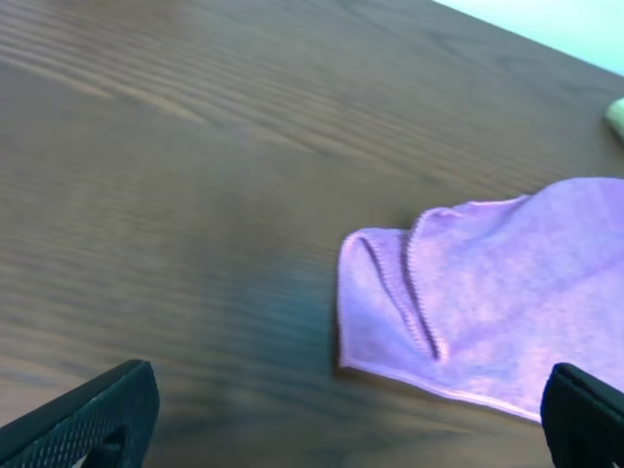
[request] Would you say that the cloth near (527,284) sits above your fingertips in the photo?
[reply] yes
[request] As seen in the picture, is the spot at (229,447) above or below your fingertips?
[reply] below
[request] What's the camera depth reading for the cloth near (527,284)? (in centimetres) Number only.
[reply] 30.2
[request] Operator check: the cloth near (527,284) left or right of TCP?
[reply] right
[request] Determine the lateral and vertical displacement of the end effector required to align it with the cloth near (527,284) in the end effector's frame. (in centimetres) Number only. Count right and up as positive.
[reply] (12.9, -9.3)
